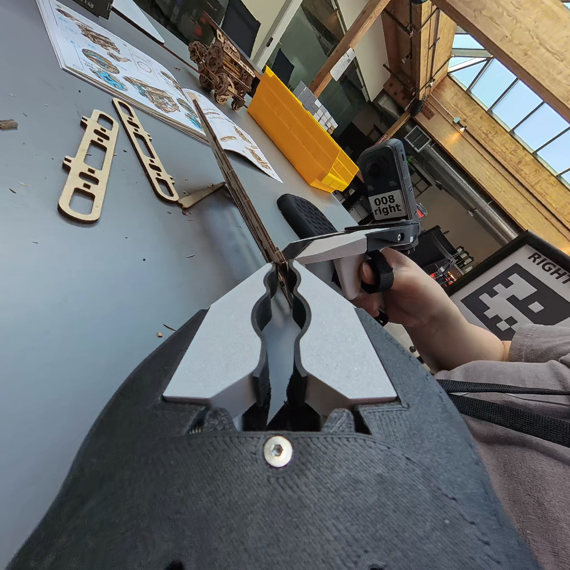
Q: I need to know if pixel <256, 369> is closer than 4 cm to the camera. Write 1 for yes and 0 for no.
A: 0
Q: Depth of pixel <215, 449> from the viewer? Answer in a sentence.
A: The distance from the camera to pixel <215, 449> comes out to 5.1 cm.
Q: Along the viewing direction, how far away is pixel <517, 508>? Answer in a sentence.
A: The range from the camera to pixel <517, 508> is 13.4 cm.
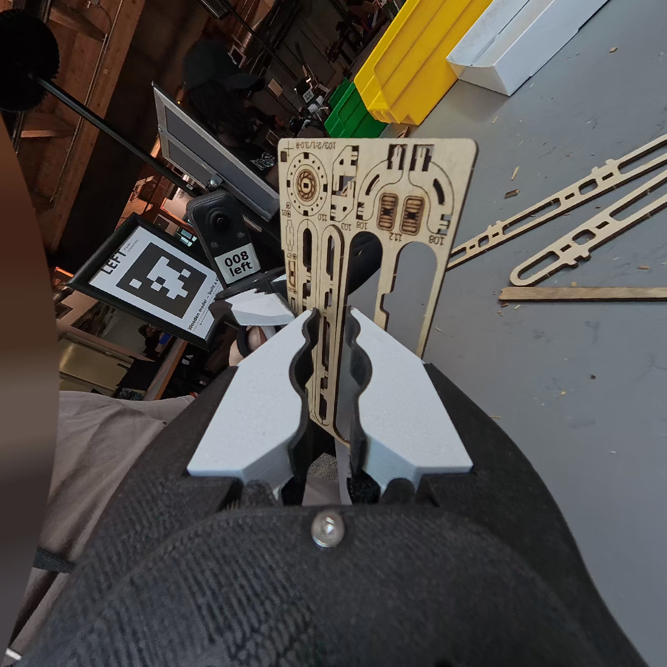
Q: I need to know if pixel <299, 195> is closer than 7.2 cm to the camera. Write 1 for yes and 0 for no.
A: 0
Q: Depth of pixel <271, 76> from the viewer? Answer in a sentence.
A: The distance from the camera to pixel <271, 76> comes out to 478.8 cm.
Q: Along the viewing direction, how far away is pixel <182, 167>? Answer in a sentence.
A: The range from the camera to pixel <182, 167> is 74.7 cm.
